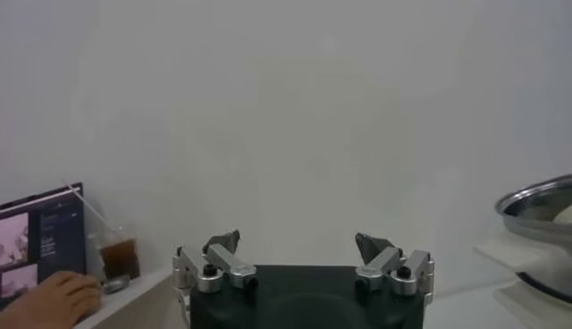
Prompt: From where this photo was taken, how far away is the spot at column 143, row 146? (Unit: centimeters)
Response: 70.9 centimeters

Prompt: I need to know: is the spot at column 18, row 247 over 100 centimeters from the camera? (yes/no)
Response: no

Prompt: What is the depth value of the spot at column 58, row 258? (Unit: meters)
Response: 0.675 meters

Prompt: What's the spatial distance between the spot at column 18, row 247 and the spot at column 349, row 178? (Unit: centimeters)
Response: 79.4 centimeters

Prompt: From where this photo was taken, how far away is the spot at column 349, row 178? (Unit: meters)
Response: 0.646 meters

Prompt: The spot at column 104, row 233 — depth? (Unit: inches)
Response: 25.1 inches

